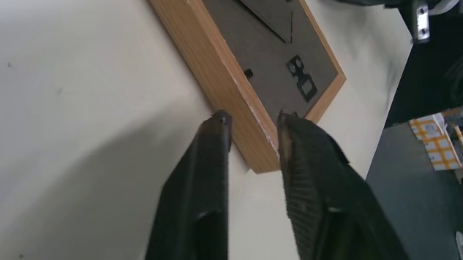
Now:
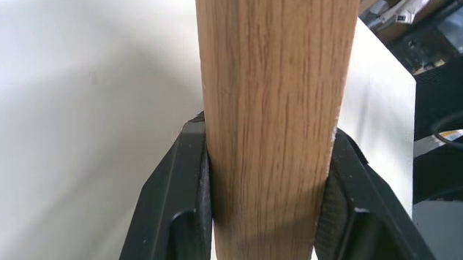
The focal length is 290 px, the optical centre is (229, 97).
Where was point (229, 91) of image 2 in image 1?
moved
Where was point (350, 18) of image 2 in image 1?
moved
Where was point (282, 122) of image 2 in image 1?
moved
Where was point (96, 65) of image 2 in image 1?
out of view
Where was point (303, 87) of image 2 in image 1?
moved
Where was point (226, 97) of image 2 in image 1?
moved
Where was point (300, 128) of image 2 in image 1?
moved
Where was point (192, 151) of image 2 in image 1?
on the gripper
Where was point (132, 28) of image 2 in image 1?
out of view
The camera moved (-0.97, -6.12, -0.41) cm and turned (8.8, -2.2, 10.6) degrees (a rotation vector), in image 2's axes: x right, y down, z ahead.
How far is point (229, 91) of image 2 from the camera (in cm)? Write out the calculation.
In image 1: it moved, so can't triangulate
Depth ≈ 5.7 cm
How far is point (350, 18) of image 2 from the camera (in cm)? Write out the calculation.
In image 1: it moved, so can't triangulate
Depth ≈ 5.2 cm
